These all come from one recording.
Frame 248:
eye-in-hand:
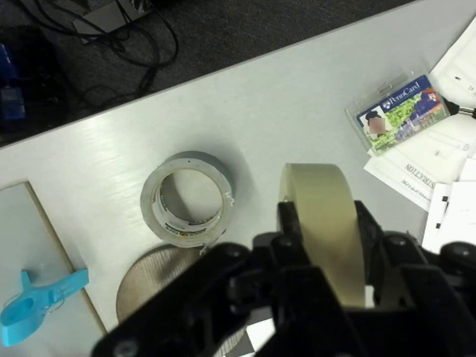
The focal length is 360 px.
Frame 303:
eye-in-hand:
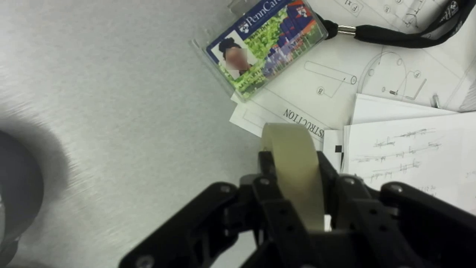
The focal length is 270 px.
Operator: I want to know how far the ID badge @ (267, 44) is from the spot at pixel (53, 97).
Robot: 17.3cm
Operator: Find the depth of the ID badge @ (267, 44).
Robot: 22.2cm
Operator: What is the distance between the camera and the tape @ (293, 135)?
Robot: 17.8cm
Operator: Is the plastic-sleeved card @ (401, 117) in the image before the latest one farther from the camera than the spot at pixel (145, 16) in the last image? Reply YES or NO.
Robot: YES
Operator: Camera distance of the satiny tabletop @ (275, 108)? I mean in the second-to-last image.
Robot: 42.1cm
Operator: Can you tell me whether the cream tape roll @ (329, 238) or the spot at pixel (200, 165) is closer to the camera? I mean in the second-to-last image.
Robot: The cream tape roll @ (329, 238)
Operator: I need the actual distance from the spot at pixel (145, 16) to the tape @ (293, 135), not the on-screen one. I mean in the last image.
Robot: 14.7cm
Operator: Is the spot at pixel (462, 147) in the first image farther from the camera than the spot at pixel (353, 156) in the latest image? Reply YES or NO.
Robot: YES
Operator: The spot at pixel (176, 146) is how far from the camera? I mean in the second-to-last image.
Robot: 43.6cm
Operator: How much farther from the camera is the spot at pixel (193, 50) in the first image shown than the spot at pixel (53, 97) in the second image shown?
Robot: 93.7cm
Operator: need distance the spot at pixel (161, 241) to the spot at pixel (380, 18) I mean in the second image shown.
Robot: 26.6cm
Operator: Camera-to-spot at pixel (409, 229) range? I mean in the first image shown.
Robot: 45.5cm
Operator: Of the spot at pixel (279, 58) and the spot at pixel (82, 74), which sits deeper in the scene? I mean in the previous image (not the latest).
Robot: The spot at pixel (82, 74)
